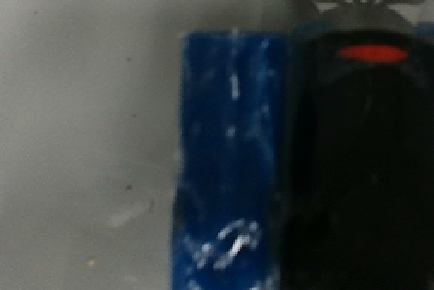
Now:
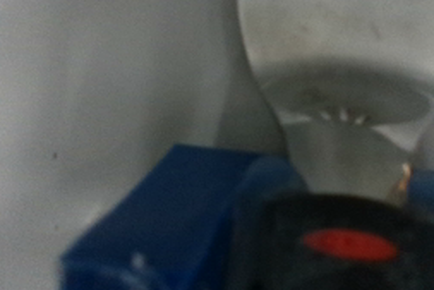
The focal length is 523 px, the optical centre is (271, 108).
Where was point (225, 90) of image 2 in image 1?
out of view
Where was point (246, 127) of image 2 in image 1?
[280, 23]
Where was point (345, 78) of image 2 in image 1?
out of view
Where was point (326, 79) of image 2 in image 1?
out of view
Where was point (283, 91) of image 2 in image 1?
out of view
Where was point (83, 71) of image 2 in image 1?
out of view
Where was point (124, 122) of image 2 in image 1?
[183, 24]
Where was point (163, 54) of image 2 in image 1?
out of view
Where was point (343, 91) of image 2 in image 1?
out of view
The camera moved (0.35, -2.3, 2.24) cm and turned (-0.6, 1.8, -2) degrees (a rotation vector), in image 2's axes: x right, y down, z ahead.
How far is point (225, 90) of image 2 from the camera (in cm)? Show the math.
Match in image 1: out of view, so can't triangulate
Depth by eye ≈ 9.2 cm
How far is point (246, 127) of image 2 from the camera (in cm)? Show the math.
Match in image 1: (280, 23)
Lens distortion: small
Without the rotation = (280, 23) rotated by (0.6, -1.8, 2) degrees = (267, 17)
Parallax in y = 17 − 127 = -110 px
Pixels from centre = 17 − 108 = -91 px
Depth = (focal length × move down − pixels from centre × move ahead) ÷ parallax = (523 × (-2.3) − (-91) × 2.24) ÷ (-110) = (-1202.9 − (-203.84)) ÷ (-110) = -999.06 ÷ (-110) = 9.1 cm
